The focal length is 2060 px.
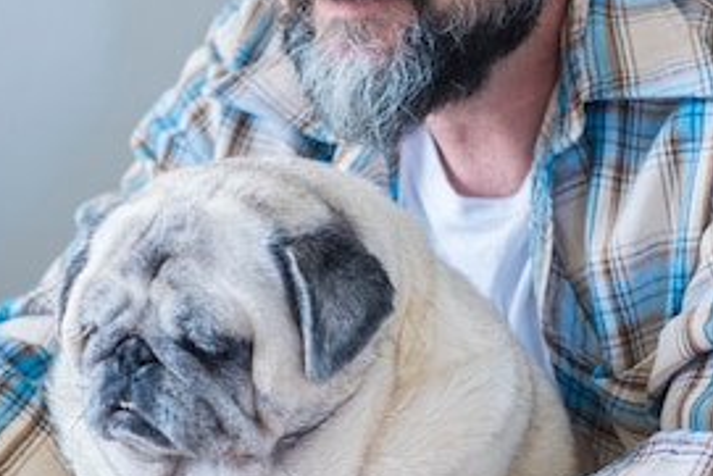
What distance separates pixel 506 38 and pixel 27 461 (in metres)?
0.47

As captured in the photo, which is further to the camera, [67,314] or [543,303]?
[543,303]

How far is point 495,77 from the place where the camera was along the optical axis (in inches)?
62.2

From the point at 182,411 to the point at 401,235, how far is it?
19 centimetres

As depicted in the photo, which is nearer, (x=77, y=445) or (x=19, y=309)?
(x=77, y=445)

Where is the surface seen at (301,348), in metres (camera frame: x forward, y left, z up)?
(1.17, 0.03, -0.06)

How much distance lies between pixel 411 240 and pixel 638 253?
0.26 m

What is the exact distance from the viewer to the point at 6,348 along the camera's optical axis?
1548mm

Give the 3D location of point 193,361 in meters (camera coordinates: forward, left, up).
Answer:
(1.16, 0.09, -0.07)

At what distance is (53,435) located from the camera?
1.49m

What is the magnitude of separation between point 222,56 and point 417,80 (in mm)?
271

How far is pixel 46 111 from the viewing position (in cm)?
222

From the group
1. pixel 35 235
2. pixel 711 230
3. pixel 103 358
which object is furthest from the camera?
pixel 35 235

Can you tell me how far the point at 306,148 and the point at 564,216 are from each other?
0.79ft

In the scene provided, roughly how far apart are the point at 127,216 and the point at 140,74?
3.79ft

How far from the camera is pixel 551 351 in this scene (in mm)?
1508

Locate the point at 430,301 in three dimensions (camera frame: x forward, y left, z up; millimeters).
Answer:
(1254, -45, -39)

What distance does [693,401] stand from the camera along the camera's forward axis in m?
1.31

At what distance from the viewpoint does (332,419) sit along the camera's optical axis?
121 centimetres

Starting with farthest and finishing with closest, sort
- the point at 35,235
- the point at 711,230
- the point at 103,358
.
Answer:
the point at 35,235, the point at 711,230, the point at 103,358

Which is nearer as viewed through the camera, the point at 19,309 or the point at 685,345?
the point at 685,345

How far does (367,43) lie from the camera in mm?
1488

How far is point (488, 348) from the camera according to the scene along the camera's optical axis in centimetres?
126
